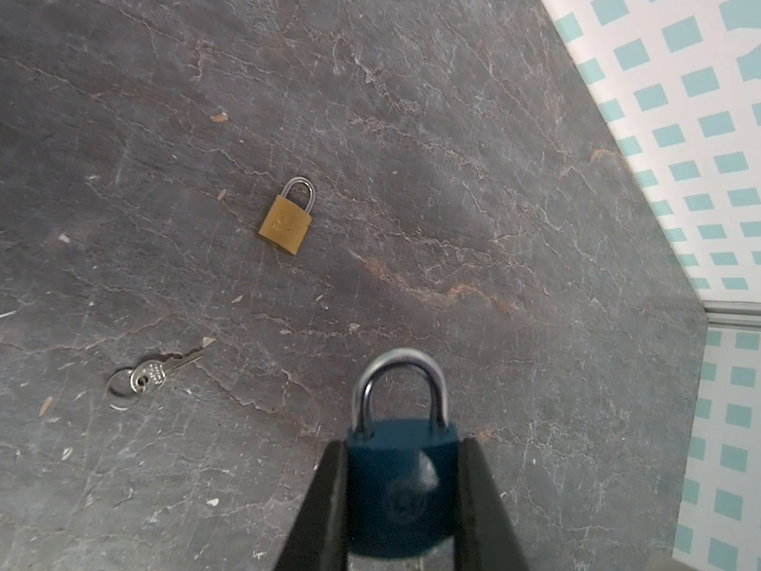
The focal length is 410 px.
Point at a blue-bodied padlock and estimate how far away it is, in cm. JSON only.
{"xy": [402, 453], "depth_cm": 8.4}
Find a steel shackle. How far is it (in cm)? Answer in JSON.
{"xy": [361, 417], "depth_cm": 9.8}
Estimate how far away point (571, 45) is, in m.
0.50
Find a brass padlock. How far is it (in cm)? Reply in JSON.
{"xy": [286, 221], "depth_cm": 23.6}
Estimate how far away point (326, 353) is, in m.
0.26
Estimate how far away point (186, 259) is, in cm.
21.2
